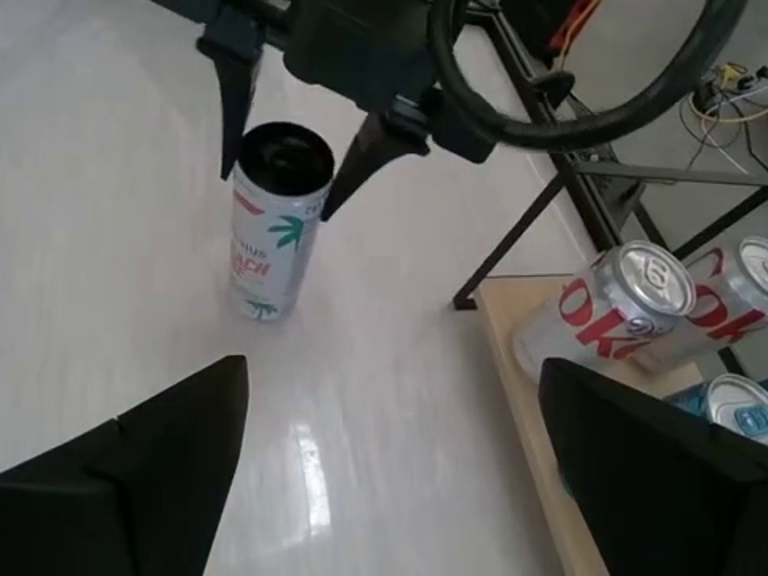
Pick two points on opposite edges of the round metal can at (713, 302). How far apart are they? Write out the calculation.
Actual size ~ 6.6 cm
Edges: (695, 262), (732, 343)
Size in the image = sqrt((732 - 695)**2 + (343 - 262)**2) = 89 px
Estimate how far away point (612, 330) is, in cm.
32.9
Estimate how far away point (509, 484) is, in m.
0.408
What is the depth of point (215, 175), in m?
0.489
